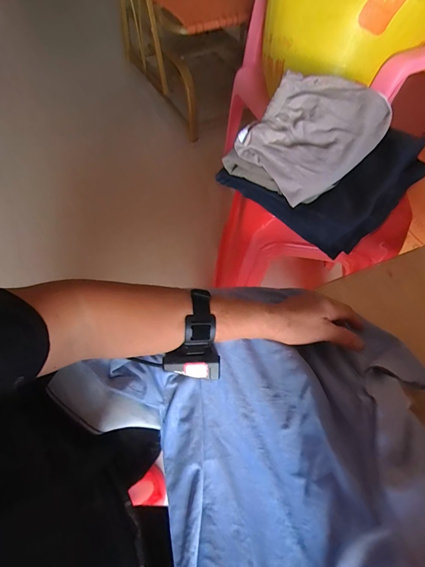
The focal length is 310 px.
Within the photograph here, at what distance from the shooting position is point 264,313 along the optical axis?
1.250ft

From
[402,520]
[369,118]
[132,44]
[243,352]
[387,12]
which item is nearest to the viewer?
[402,520]

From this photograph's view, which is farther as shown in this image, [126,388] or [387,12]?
[387,12]

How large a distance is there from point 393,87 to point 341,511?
33.19 inches

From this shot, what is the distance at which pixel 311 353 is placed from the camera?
0.392 metres

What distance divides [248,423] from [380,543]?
17.1cm

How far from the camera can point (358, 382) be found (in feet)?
1.138

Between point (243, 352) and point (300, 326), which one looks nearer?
point (300, 326)

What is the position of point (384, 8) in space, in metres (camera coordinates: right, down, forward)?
(0.359, -0.573, 0.652)

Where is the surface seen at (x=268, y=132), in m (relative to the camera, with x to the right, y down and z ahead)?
(0.092, -0.247, 0.514)

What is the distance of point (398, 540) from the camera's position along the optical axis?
0.235 m

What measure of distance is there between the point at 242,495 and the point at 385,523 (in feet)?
0.544

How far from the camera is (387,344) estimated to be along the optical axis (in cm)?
44.4

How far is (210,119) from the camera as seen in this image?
1604 mm

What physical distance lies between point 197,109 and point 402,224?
4.258 ft

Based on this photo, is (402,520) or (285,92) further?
(285,92)

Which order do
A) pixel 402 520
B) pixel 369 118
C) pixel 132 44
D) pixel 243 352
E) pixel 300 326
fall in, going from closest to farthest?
pixel 402 520 < pixel 300 326 < pixel 243 352 < pixel 369 118 < pixel 132 44

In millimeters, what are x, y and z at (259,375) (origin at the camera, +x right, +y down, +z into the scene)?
(62, 122, 413)

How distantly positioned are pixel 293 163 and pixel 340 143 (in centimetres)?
10.4

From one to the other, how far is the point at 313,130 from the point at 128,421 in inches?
21.38

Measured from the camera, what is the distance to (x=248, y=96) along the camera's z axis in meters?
1.130

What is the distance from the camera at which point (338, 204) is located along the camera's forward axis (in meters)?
0.521

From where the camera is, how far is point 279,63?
31.64 inches
